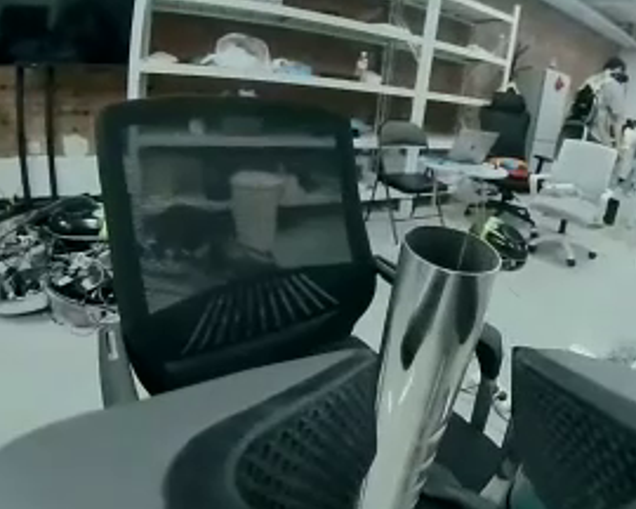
Report the depth value at the spot at pixel (316,262).
778 mm.

Distance of the spot at pixel (403,142) from the lens?
2684 mm.

Checking: how far is the spot at pixel (203,156) from my camera right now?
664 mm.

Would the spot at pixel (151,159) be farther from the viewpoint than the spot at pixel (436,111)? (Y/N)
N.

distance camera the spot at pixel (338,286)
801 mm.

